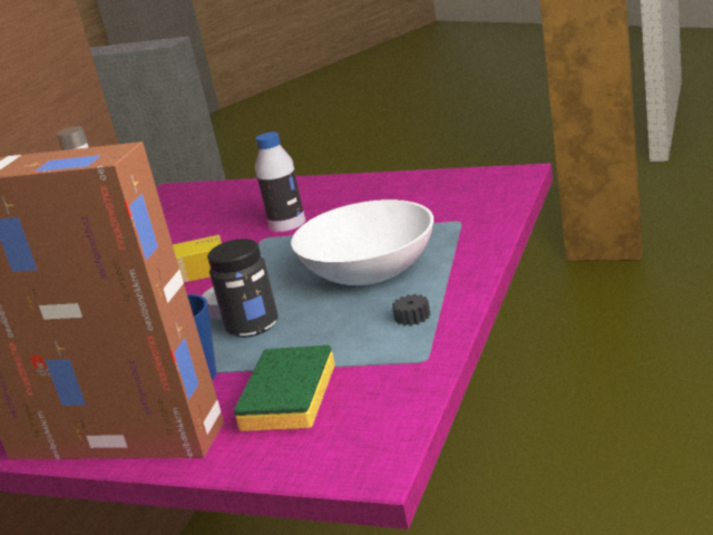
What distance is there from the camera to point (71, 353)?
2.814 ft

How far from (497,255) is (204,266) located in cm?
36.6

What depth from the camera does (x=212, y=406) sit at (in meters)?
0.90

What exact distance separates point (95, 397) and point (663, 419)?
1.25 metres

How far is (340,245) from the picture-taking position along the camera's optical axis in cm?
120.4

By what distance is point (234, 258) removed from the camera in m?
1.03

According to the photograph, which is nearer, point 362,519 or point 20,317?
point 362,519

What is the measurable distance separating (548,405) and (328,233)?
886 mm

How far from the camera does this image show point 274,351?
3.214 ft

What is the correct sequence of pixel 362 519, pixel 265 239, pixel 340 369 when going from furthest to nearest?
pixel 265 239 > pixel 340 369 > pixel 362 519

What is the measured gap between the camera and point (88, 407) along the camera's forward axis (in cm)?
88.2

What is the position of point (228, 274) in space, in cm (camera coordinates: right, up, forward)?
(-13.5, -0.8, 103.3)

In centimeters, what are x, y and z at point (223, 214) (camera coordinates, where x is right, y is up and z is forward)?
(-19.4, 7.7, 142.7)

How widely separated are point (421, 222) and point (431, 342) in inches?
8.79

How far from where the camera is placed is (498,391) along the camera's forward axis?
1997 millimetres

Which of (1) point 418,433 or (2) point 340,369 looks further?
(2) point 340,369

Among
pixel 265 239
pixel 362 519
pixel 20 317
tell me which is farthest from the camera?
pixel 265 239

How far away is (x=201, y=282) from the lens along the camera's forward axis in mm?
1225

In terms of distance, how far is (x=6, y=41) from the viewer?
137.3cm

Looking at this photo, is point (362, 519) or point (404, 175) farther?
point (404, 175)

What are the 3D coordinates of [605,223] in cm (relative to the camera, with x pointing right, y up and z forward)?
(60.5, 10.7, 237.4)

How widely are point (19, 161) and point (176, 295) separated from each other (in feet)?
0.57

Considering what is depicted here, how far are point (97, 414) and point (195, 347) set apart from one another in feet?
0.36
